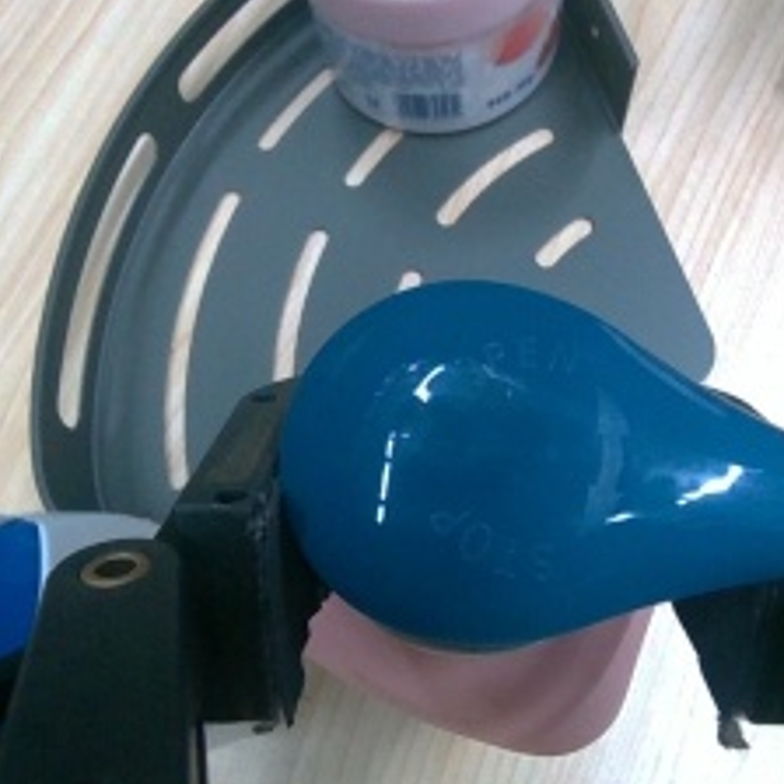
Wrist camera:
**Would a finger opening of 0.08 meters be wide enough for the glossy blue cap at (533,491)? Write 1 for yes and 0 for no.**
1

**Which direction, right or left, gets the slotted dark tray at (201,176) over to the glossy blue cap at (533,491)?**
right

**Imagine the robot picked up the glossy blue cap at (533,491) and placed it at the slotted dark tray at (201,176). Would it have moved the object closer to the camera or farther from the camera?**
farther

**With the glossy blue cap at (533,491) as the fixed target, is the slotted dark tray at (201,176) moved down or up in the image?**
down

